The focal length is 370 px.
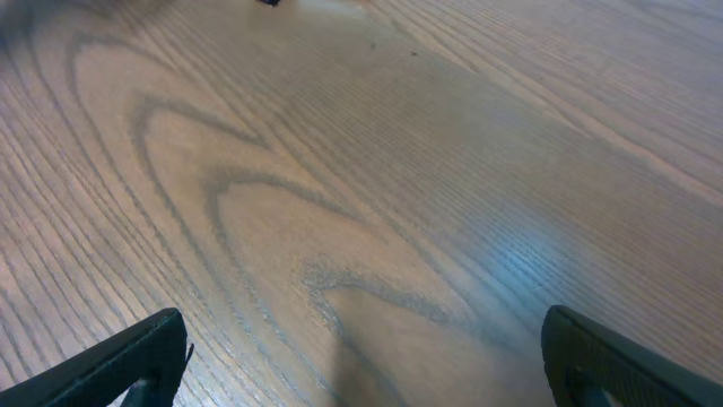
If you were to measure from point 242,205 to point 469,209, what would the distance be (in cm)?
14.4

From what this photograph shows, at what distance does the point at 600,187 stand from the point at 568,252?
6.5 cm

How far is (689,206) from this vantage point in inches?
9.79

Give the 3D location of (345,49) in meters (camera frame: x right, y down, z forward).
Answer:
(-0.012, -0.135, 0.324)

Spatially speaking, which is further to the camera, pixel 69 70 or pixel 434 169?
pixel 69 70

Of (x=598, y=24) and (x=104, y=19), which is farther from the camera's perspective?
(x=598, y=24)

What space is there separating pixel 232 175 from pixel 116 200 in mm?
71

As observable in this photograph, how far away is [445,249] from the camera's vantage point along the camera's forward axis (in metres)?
0.22

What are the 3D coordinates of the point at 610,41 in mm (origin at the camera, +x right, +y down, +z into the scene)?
(248, -157, 356)

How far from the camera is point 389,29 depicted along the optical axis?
345 millimetres

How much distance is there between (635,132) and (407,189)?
7.73 inches

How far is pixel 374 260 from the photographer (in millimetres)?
214

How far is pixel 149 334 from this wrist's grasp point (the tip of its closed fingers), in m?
0.05

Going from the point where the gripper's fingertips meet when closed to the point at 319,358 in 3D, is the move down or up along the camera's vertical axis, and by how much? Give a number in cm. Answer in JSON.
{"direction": "down", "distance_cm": 4.4}

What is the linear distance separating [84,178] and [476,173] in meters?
0.26

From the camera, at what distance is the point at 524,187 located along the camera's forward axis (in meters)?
0.25

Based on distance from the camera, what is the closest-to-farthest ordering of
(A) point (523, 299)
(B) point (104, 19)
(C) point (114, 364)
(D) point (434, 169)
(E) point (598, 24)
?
1. (C) point (114, 364)
2. (A) point (523, 299)
3. (D) point (434, 169)
4. (B) point (104, 19)
5. (E) point (598, 24)

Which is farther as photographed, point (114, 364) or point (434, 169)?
point (434, 169)

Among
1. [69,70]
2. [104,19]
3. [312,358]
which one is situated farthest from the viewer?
[104,19]

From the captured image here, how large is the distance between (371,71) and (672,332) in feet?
0.88

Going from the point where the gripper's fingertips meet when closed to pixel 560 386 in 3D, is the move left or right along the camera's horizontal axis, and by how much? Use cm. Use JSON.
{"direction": "right", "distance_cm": 4.7}

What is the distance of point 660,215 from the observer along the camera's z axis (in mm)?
243

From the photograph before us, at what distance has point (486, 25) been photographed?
359mm

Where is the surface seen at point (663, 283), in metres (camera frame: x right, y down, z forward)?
(0.182, 0.049, 0.216)

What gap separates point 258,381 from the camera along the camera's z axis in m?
0.18

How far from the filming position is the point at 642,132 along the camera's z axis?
0.939ft

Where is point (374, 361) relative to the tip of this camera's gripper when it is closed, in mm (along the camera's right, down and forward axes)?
(8, 45, 89)
